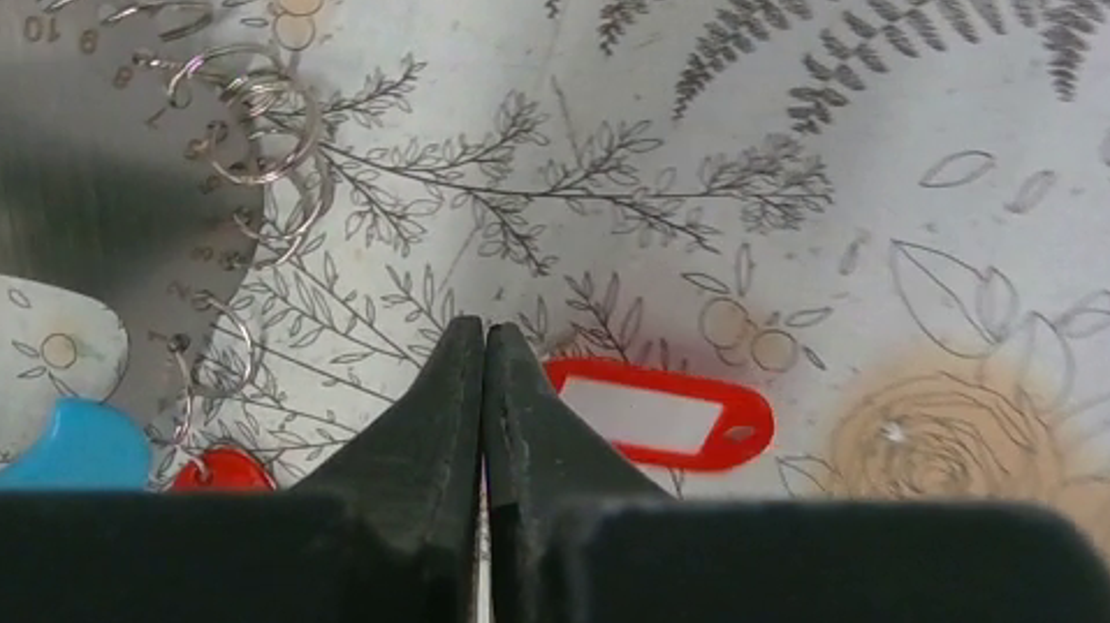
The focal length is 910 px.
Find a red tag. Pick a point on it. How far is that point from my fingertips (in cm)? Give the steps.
Where the fingertips would meet: pixel (486, 346), depth ≈ 14.9 cm
Red tag: pixel (221, 466), depth ≈ 18.7 cm
Forward = object depth − fingertip depth = 18.7 − 14.9 = 3.8 cm
Right of the fingertips ≈ -5.5 cm
Down from the fingertips ≈ 3.0 cm
Straight-line distance = √(forward² + right² + down²) = √(3.8² + (-5.5)² + 3.0²) = 7.3 cm
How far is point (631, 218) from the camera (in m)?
0.172
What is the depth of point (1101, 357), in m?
0.160
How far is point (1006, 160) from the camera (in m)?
0.160
